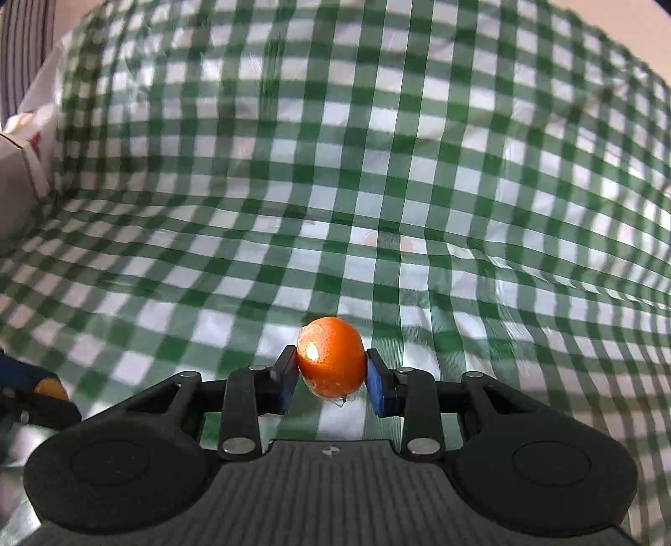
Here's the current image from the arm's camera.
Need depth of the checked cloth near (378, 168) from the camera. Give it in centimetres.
37.6 cm or so.

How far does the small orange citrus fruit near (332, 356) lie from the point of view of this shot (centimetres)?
Estimated at 12.3 cm.

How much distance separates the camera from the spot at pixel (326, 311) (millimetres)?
Approximately 291 mm.

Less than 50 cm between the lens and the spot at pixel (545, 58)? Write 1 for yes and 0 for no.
1

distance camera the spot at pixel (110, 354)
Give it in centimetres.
I'd say 21.9 cm.

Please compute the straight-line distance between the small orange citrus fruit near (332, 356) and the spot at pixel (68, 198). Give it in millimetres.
They're about 562 mm apart.

